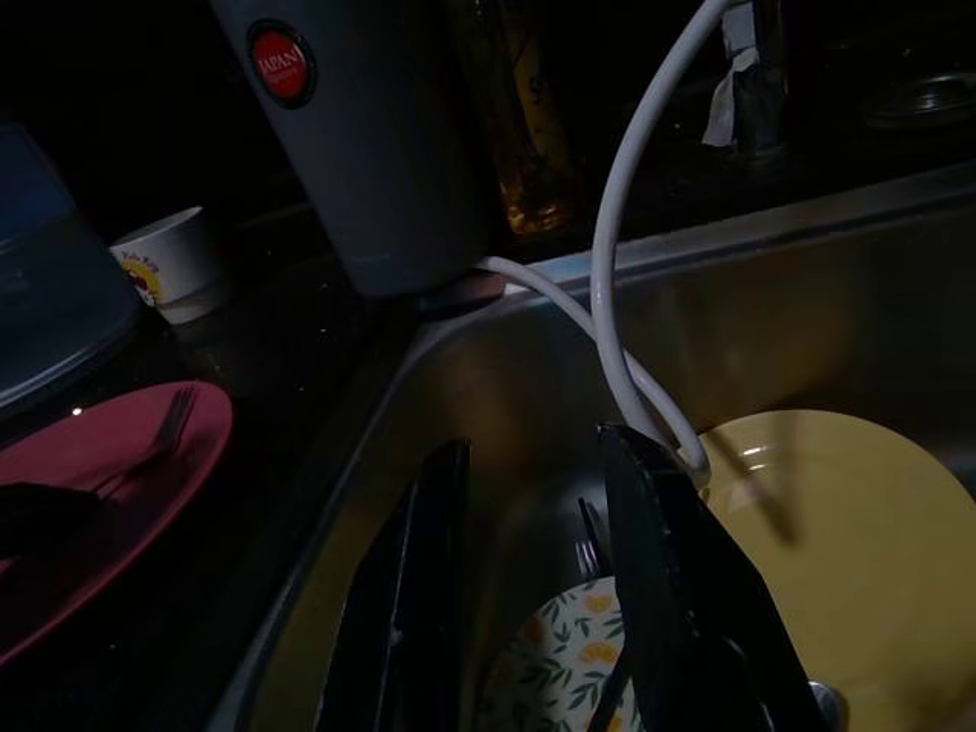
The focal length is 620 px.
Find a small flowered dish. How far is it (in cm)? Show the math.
Location: (555, 677)
Edges: (512, 640), (604, 680)
Apparent size = √((604 - 512)² + (680 - 640)²) = 100 px
True size ≈ 6.3 cm
Depth = focal length × true size / apparent size = 620 × 6.3 / 100 = 39.1 cm
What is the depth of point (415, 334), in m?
0.420
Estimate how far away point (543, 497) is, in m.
0.458
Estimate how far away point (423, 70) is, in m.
0.366
